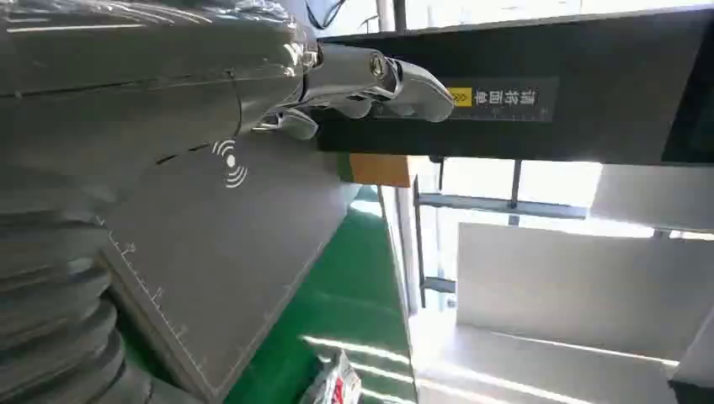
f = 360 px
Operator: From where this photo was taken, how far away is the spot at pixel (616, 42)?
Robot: The camera's distance to the spot at pixel (616, 42) comes out to 305 mm.
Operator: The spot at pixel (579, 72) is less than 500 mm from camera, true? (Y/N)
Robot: Y
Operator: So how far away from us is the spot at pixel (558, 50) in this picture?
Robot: The distance between the lens and the spot at pixel (558, 50) is 323 mm.
